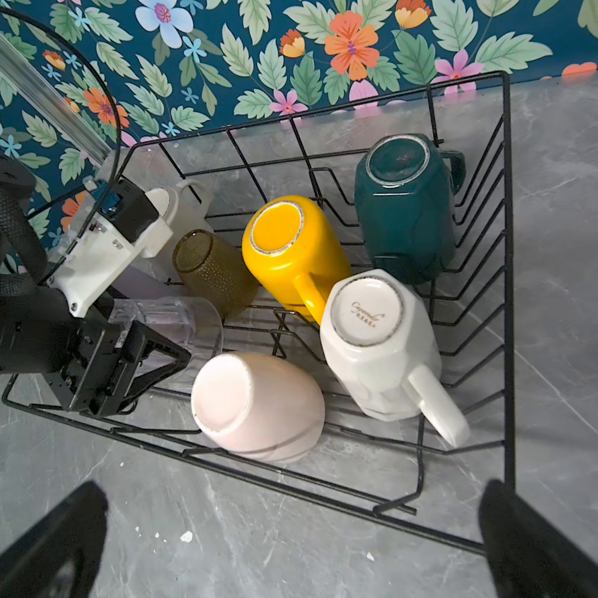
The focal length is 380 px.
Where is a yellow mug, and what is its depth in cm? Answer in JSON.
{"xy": [290, 248], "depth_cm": 30.2}
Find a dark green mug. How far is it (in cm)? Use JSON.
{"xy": [406, 183], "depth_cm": 26.7}
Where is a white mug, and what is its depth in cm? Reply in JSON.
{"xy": [257, 399], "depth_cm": 25.9}
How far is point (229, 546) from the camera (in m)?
0.34
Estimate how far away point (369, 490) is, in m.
0.32
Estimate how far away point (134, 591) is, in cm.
36.0
